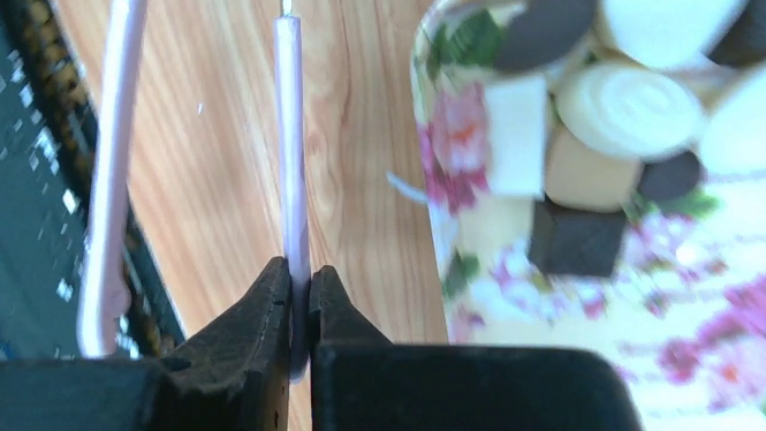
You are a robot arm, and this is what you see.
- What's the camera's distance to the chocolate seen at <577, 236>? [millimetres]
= 160
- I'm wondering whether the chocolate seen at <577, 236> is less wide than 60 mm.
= yes
